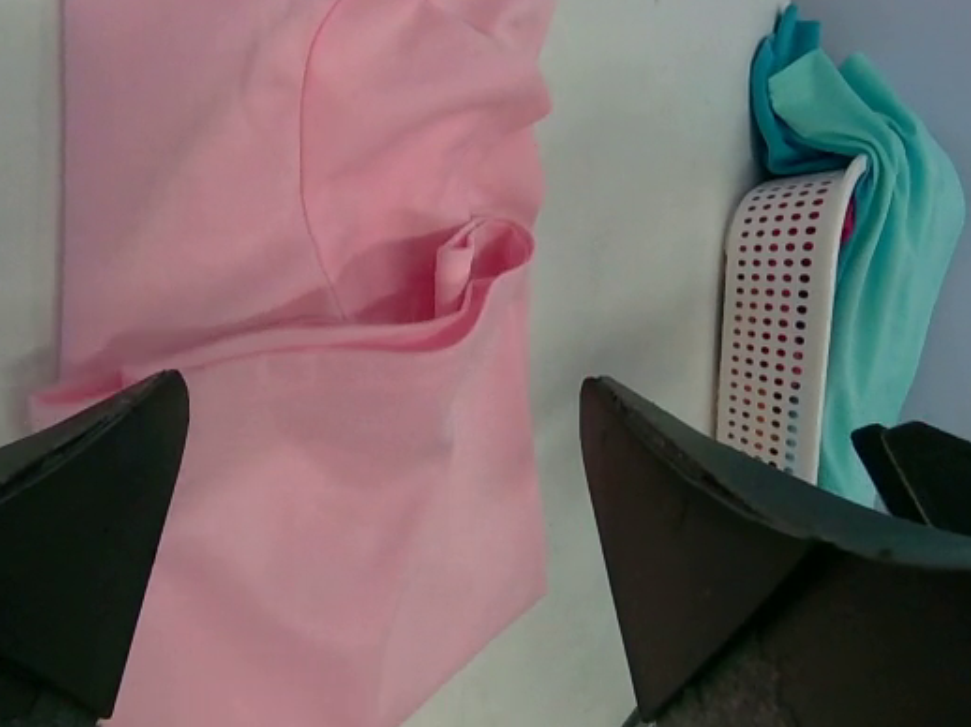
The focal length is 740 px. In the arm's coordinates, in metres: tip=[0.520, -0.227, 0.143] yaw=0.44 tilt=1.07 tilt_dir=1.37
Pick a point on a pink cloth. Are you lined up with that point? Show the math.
Pink cloth: at (304, 32)
Spot straight below the gripper: (121, 328)
Gap right in the image ≈ 0.070 m
Gap up in the image ≈ 0.101 m
Image right, in the arm's axes = (cos(yaw), sin(yaw)) = (cos(0.44), sin(0.44)) = (0.905, 0.426)
Image up, in the arm's axes = (-sin(yaw), cos(yaw)) = (-0.426, 0.905)
Move = gap right × image right + gap up × image up = 0.070 × (0.905, 0.426) + 0.101 × (-0.426, 0.905) = (0.020, 0.121) m
New position = tip + move = (0.520, -0.227) + (0.020, 0.121) = (0.540, -0.106) m
Length of the move = √(0.020² + 0.121²) = 0.123 m
Lined up (within 0.02 m)? 0.123 ≥ 0.02, so no
